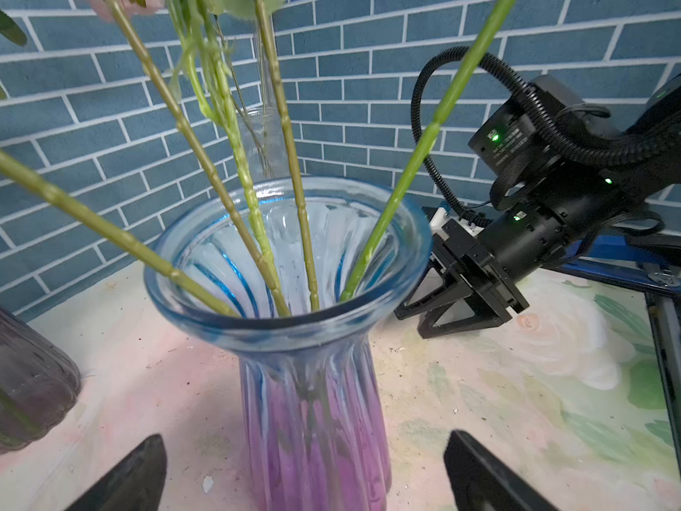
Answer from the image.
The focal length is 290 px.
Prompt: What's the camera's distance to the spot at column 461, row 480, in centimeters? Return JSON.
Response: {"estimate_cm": 8.3}

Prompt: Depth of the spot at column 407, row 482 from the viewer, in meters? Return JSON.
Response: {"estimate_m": 0.230}

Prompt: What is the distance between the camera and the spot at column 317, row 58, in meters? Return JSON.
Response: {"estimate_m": 0.628}

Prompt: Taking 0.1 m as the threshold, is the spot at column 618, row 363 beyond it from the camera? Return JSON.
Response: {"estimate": true}

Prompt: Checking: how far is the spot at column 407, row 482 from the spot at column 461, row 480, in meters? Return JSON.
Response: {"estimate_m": 0.185}

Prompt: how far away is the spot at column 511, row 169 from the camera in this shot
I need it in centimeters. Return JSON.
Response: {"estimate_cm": 26.5}

